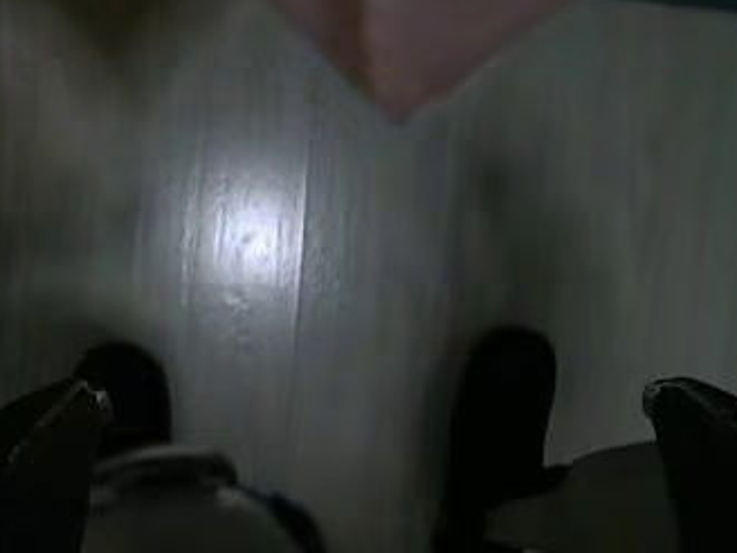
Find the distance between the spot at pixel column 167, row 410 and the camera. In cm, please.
61.6 centimeters.

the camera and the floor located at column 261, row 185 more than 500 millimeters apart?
Yes.

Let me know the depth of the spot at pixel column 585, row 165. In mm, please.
686 millimeters.

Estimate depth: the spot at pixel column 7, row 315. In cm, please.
59.7 centimeters.

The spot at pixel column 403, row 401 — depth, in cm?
66.1 centimeters.

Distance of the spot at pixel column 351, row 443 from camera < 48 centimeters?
No.

